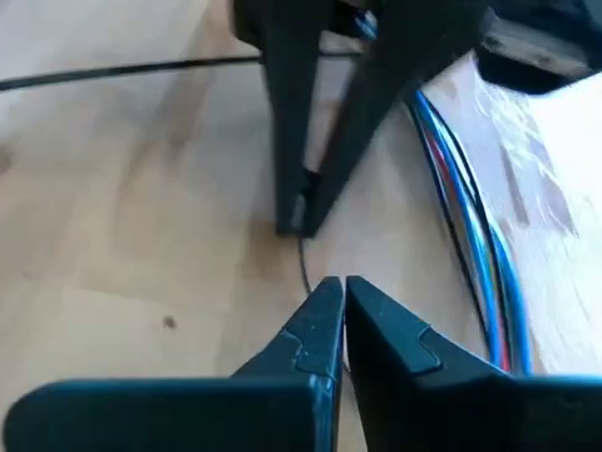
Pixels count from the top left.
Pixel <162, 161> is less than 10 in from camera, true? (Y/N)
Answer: Y
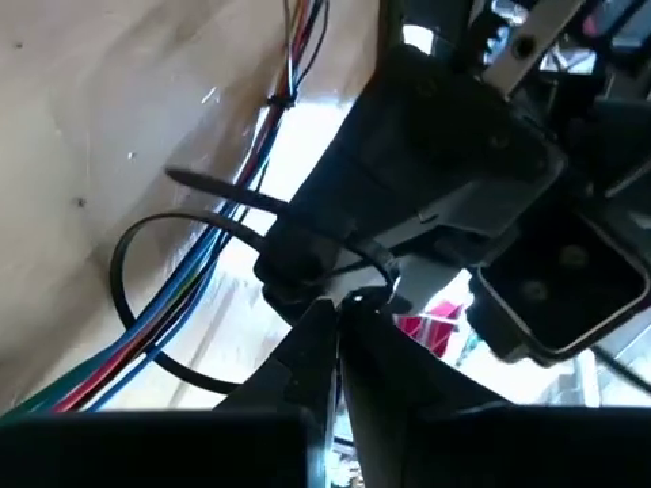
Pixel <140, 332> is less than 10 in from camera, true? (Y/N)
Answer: Y
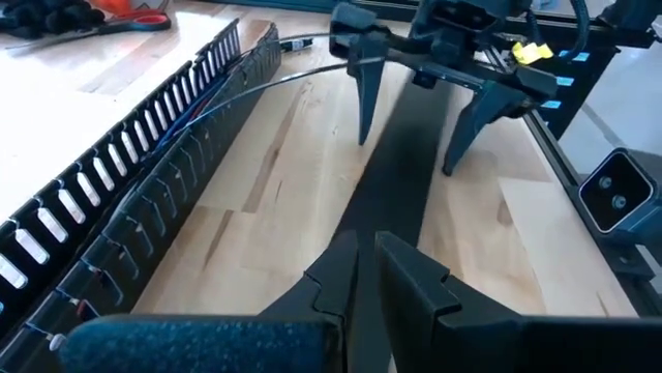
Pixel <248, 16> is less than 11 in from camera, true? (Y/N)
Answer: N
